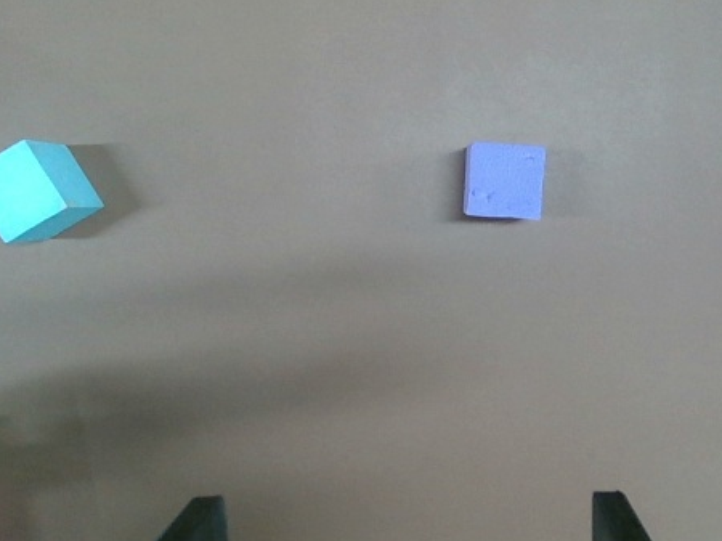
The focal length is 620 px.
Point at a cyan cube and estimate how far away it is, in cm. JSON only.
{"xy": [34, 191], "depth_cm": 48.5}
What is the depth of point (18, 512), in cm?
57.8
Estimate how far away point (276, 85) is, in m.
0.542
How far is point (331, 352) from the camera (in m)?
0.574
